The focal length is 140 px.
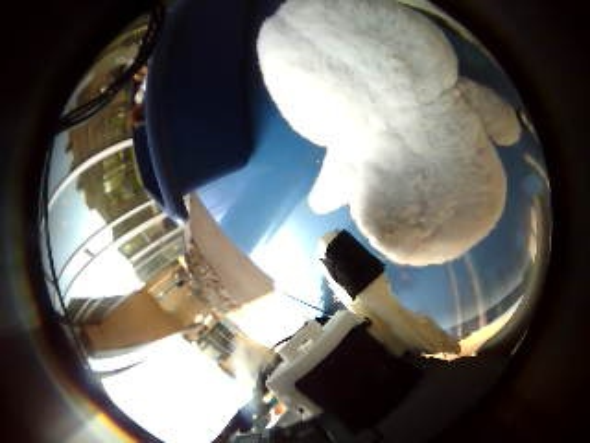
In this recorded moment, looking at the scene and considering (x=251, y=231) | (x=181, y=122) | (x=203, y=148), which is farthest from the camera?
(x=251, y=231)

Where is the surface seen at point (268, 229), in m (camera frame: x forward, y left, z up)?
(0.189, 0.035, -0.016)

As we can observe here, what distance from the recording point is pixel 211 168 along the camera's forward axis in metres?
0.098

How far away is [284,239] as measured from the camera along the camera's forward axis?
180mm

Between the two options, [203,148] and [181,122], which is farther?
[203,148]

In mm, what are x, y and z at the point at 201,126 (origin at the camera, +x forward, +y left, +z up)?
(79, 68, 67)

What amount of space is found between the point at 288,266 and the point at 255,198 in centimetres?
11.0

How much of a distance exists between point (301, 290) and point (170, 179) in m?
0.227

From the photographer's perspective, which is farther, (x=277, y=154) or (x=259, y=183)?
(x=259, y=183)

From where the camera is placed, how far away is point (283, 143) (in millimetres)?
119

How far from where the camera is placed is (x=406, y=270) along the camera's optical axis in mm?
111

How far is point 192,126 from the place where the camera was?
73 mm

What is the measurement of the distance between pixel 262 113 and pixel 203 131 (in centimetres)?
6.0

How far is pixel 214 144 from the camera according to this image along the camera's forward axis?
9.5 cm

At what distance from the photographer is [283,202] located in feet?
0.500

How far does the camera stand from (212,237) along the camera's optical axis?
7.470 ft

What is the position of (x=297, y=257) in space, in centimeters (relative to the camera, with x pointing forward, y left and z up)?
(18.3, -0.5, -5.2)

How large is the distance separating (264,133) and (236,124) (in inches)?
1.10

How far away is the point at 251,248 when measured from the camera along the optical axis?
0.790 feet

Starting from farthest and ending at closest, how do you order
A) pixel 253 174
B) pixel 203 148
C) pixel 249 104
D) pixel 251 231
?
pixel 251 231 → pixel 253 174 → pixel 249 104 → pixel 203 148

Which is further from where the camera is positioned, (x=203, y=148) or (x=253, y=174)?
(x=253, y=174)

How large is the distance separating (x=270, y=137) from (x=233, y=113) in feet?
0.135

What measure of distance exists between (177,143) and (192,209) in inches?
116.05
